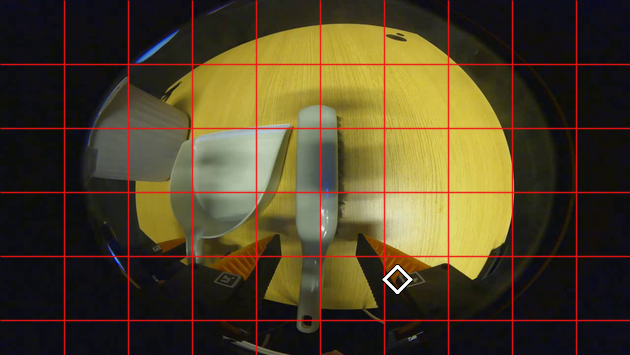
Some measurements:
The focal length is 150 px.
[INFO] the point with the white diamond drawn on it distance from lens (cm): 6.2
